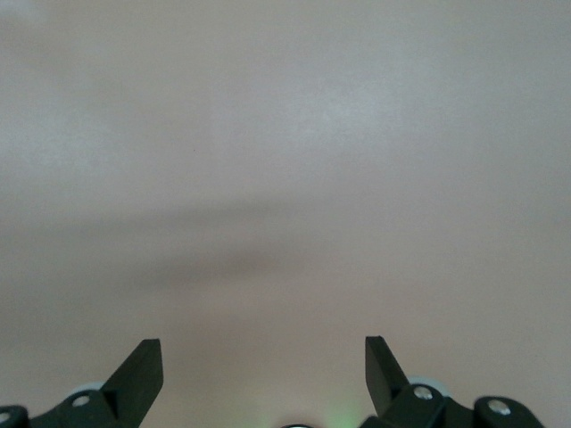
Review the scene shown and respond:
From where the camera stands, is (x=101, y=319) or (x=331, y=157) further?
(x=101, y=319)

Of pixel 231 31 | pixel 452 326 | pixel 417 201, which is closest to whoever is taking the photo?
pixel 231 31

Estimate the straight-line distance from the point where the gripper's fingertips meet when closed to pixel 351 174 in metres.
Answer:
0.487

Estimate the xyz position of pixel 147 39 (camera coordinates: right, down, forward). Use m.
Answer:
(-0.237, -0.298, 0.580)

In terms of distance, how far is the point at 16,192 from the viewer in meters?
0.629

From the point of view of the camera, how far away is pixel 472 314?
659 mm

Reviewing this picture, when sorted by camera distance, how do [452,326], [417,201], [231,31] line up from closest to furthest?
[231,31]
[417,201]
[452,326]

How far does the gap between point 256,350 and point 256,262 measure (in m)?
0.182

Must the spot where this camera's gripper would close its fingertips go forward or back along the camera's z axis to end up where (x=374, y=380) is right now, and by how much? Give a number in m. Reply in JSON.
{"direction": "back", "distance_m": 0.025}

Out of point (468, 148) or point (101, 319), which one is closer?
point (468, 148)

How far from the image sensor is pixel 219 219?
634 mm

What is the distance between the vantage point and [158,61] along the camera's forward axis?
23.06 inches

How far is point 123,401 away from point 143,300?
0.600 m

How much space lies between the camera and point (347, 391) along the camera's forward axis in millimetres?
692

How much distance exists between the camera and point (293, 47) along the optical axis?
0.579 meters

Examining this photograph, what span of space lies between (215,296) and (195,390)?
210 mm

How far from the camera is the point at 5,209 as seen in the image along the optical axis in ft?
2.082

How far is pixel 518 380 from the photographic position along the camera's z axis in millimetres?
682

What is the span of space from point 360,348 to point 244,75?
1.813 ft

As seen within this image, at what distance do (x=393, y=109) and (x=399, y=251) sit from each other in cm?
25.4

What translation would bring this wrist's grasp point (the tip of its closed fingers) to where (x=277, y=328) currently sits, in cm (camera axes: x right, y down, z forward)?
(-0.8, 16.0, 50.6)

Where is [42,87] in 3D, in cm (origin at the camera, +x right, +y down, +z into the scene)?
(-42.8, -22.3, 59.6)

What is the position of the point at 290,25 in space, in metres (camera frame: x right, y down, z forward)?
(0.004, -0.318, 0.573)

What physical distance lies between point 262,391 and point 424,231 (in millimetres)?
450

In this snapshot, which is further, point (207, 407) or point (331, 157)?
point (207, 407)

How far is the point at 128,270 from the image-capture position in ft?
2.145

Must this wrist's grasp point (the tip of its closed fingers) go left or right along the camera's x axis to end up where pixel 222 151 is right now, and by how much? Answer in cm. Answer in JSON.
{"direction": "left", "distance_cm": 10.4}
